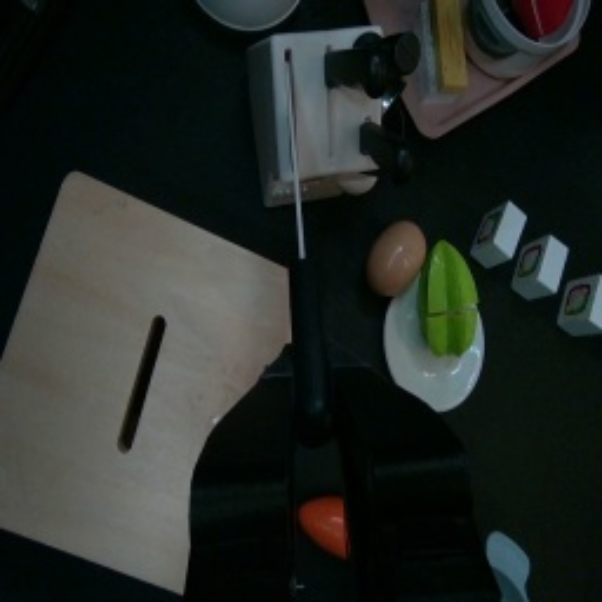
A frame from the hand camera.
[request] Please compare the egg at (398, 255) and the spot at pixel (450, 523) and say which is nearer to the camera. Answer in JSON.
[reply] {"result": "spot at pixel (450, 523)"}
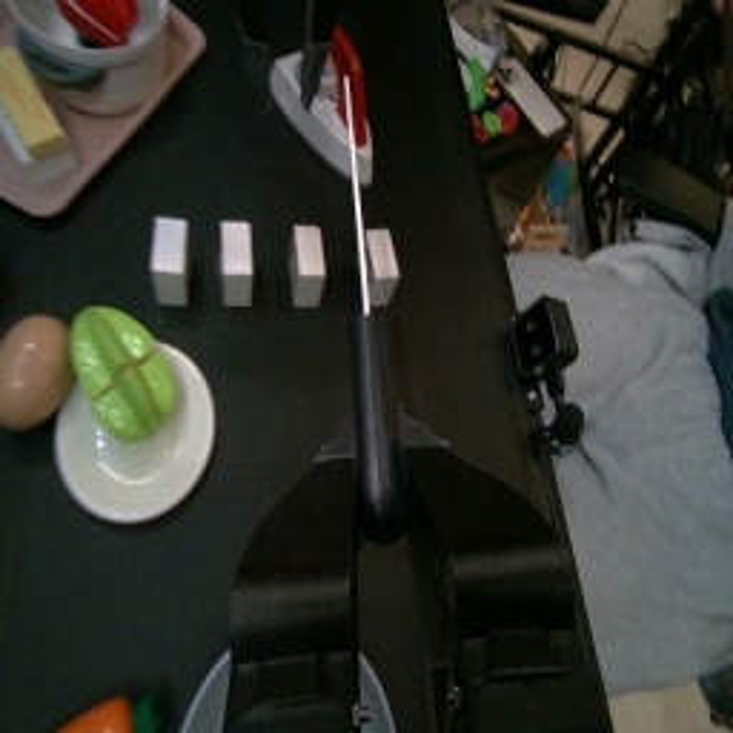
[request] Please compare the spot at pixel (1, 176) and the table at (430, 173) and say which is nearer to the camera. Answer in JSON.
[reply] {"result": "spot at pixel (1, 176)"}
